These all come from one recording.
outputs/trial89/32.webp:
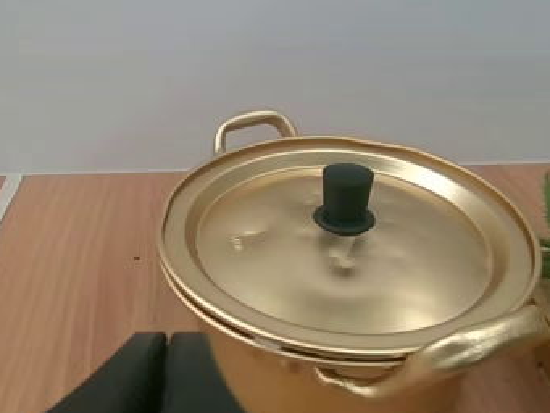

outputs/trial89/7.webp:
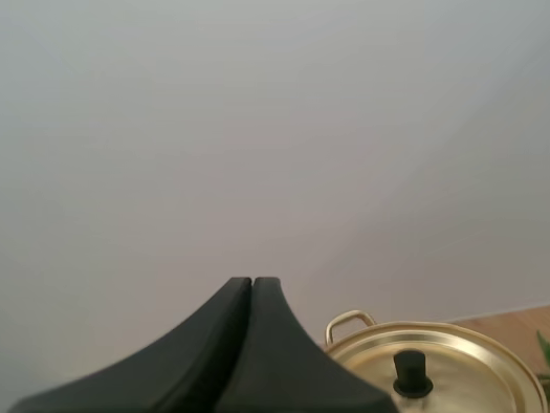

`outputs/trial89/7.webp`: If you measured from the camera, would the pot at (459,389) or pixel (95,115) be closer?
The pot at (459,389)
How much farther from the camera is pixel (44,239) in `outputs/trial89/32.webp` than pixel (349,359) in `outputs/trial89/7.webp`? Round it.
0.05 m
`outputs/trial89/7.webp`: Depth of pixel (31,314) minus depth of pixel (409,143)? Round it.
0.07 m
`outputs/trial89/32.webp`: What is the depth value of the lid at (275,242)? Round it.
0.28 m
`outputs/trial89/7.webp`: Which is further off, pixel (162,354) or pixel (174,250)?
Pixel (174,250)
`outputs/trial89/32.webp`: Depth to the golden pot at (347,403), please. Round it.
0.25 m
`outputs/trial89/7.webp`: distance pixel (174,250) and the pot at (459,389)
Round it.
0.34 m
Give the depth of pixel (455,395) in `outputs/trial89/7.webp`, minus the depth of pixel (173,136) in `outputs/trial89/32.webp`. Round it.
-0.20 m
